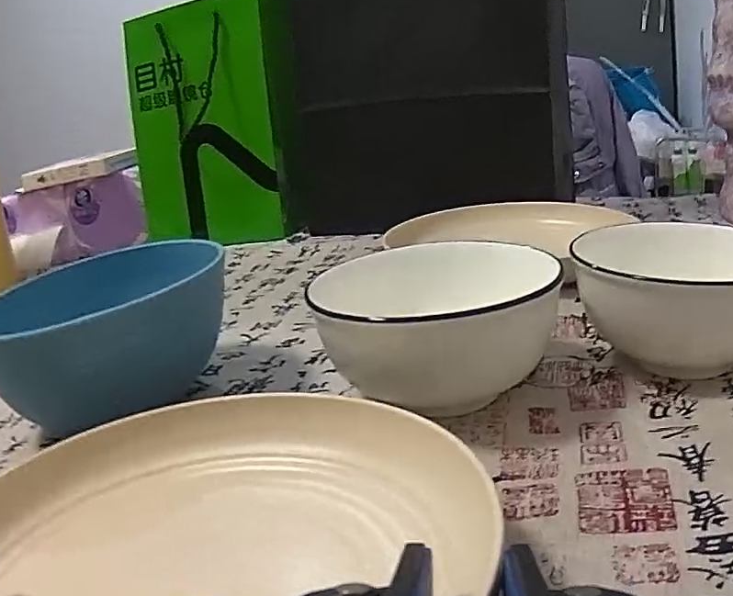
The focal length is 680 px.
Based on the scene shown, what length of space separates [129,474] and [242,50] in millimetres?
559

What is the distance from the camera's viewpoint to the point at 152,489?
244 millimetres

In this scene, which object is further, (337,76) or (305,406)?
(337,76)

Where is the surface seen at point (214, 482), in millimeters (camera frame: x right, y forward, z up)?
(-58, 243, -66)

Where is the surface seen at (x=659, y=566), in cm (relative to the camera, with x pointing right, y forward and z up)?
(9.4, 19.5, -8.6)

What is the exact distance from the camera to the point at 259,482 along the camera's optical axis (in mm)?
238

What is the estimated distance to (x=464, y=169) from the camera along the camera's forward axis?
645 mm

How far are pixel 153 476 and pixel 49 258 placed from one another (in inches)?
25.62

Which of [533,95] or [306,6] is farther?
[306,6]

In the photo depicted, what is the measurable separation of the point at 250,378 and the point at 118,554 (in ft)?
0.598

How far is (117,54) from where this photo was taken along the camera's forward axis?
10.066 feet

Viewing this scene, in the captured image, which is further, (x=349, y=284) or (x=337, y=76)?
(x=337, y=76)

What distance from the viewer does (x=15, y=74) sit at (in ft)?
10.583

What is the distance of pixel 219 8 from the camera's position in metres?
0.689

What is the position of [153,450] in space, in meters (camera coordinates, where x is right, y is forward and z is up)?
(-0.085, 0.255, -0.057)

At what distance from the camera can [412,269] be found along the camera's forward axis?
36.8 centimetres

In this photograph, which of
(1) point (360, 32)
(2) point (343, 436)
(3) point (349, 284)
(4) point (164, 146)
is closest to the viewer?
(2) point (343, 436)

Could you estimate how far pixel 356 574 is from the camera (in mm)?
186

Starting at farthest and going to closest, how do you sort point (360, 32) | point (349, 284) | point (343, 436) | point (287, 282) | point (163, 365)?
point (360, 32) → point (287, 282) → point (349, 284) → point (163, 365) → point (343, 436)

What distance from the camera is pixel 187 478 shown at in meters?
0.247

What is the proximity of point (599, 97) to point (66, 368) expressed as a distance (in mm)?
1233

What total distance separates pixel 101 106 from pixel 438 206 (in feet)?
9.865

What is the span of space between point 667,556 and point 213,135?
0.656 m
